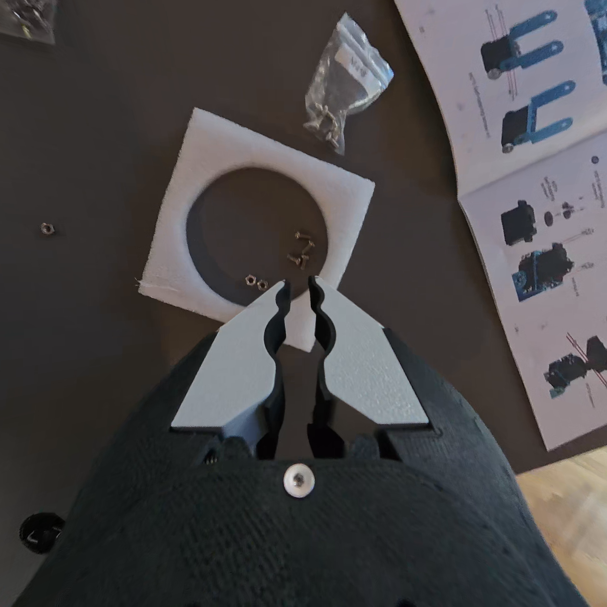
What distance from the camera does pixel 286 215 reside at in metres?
0.171

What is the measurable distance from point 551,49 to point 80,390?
14.84 inches

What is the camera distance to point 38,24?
0.148 metres

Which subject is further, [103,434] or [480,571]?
[103,434]

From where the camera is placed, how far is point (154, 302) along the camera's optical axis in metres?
0.174

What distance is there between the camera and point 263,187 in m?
0.168

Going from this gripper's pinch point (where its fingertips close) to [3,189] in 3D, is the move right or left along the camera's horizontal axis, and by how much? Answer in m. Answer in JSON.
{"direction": "left", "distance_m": 0.186}

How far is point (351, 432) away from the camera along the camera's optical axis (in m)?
0.069

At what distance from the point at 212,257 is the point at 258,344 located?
105 mm

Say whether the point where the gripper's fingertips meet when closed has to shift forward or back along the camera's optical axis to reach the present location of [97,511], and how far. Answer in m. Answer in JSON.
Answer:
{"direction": "back", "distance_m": 0.104}

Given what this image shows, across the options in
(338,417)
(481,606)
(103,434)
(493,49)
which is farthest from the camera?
(103,434)

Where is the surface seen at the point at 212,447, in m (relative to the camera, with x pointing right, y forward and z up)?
(-0.022, 0.061, -0.035)

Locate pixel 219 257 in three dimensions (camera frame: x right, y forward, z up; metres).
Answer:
(-0.057, 0.172, 0.031)

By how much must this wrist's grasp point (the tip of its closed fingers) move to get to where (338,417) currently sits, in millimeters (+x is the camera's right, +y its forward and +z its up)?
(11, -83, -45)

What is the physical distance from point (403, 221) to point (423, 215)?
1.5cm

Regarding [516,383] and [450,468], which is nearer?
[450,468]

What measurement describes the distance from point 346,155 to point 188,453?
0.181 metres

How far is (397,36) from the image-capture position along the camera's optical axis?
0.530ft

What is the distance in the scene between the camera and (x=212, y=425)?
6.4 cm

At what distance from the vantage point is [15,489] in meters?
0.183

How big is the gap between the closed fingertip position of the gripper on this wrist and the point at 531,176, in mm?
175

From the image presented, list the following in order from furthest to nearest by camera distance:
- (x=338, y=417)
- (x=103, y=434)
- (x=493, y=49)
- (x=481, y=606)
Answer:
(x=103, y=434) → (x=493, y=49) → (x=338, y=417) → (x=481, y=606)

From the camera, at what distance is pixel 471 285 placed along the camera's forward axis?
0.185 m

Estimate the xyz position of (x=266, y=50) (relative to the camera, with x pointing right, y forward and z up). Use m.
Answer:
(-0.023, 0.158, 0.157)

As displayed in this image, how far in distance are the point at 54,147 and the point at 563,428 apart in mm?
412

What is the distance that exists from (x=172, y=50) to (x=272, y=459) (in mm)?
280

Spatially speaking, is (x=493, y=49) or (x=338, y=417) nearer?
(x=338, y=417)
